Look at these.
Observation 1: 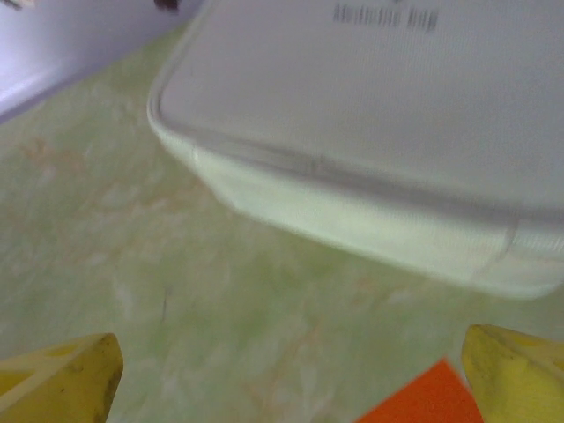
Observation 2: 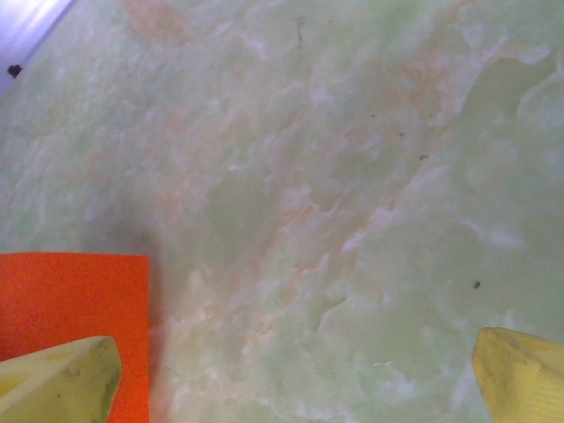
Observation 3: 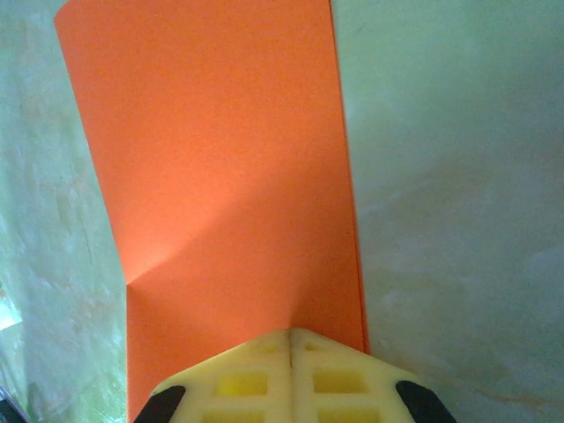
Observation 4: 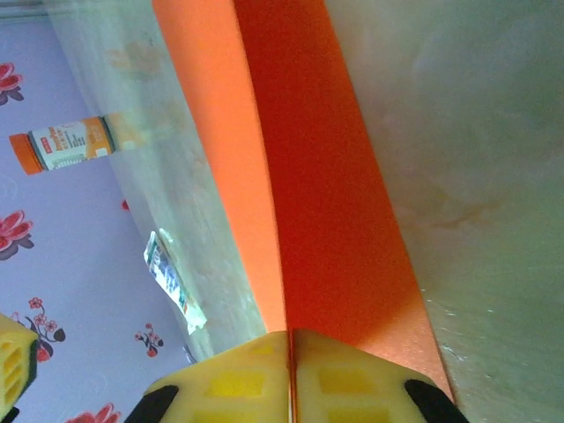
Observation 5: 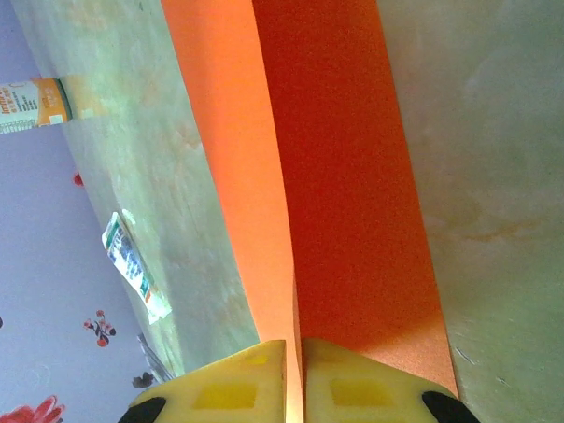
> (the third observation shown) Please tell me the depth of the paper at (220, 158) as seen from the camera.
The camera is separated from the paper at (220, 158) by 9.3 cm.
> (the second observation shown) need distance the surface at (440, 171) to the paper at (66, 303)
The distance separating the surface at (440, 171) and the paper at (66, 303) is roughly 23.9 cm.
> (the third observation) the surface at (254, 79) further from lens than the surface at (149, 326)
Nope
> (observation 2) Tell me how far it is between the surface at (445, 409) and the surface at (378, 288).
The distance separating the surface at (445, 409) and the surface at (378, 288) is roughly 6.4 cm.
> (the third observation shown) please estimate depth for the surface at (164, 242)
The range from the camera to the surface at (164, 242) is 11.9 cm.
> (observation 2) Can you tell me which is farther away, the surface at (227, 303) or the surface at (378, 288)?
Of the surface at (227, 303) and the surface at (378, 288), the one farther from the camera is the surface at (227, 303).
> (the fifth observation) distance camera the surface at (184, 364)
Seen from the camera, the surface at (184, 364) lies at a depth of 39.7 cm.
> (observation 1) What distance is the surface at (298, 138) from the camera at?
Relative to the camera, the surface at (298, 138) sits at a depth of 16.4 cm.
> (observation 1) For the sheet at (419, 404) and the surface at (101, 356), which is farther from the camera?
From the camera's viewpoint, the farther of the sheet at (419, 404) and the surface at (101, 356) is the sheet at (419, 404).
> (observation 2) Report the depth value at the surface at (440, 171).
Looking through the camera, the surface at (440, 171) is about 18.9 cm away.
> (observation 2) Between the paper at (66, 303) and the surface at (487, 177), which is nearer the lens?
For the surface at (487, 177) versus the paper at (66, 303), closer to the camera is the surface at (487, 177).
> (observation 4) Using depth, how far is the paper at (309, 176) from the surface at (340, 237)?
The direct distance between the paper at (309, 176) and the surface at (340, 237) works out to 1.8 cm.
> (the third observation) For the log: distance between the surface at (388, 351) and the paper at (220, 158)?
Between the surface at (388, 351) and the paper at (220, 158), the distance is 6.4 cm.
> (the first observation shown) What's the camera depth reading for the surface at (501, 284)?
The range from the camera to the surface at (501, 284) is 18.4 cm.
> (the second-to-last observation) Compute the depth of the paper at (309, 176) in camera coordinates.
The paper at (309, 176) sits 8.9 cm from the camera.
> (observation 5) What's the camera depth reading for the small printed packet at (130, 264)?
In camera coordinates, the small printed packet at (130, 264) has a depth of 41.2 cm.
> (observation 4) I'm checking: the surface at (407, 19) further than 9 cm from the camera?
Nope
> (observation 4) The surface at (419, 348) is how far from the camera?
In camera coordinates, the surface at (419, 348) has a depth of 8.4 cm.
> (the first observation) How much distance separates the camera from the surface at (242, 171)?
The surface at (242, 171) lies at roughly 17.8 cm from the camera.
